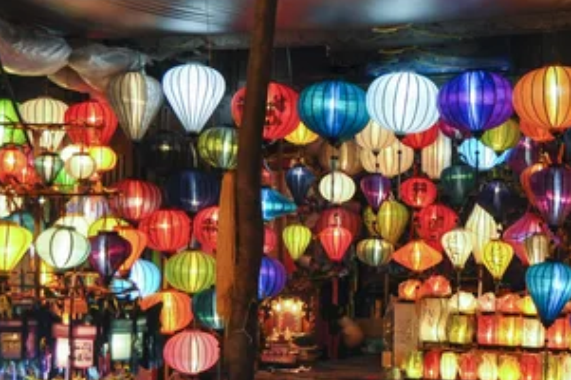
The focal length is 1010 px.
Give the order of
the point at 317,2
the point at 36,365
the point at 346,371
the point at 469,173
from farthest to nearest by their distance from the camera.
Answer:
the point at 346,371, the point at 469,173, the point at 317,2, the point at 36,365

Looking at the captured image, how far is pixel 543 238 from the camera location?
11.4 m

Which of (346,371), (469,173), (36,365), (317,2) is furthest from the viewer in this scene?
(346,371)

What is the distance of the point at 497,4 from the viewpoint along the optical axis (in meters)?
8.66

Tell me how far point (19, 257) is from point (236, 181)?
192 centimetres

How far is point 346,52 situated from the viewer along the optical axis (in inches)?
451

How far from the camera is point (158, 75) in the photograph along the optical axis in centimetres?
1254

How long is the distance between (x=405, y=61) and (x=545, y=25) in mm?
2814

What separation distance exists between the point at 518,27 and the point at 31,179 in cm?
458

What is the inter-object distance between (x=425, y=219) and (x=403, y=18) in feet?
13.7

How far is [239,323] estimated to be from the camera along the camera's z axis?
7.18 m

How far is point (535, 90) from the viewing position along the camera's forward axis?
7892 millimetres

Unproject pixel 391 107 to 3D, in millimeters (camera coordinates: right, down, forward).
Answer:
(872, -677, 8307)

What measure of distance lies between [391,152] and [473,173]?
1.03m

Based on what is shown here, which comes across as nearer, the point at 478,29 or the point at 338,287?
the point at 478,29

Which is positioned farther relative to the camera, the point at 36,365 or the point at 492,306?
the point at 492,306

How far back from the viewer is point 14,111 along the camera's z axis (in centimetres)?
933

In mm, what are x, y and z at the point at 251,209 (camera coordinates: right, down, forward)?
(-243, 142, 7206)

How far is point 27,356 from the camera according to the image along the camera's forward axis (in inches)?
275

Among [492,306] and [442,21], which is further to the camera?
[492,306]

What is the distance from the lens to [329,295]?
16.7 meters

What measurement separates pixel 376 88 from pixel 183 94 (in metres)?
1.62

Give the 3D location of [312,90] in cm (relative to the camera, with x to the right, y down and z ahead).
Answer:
(22, -82, 836)
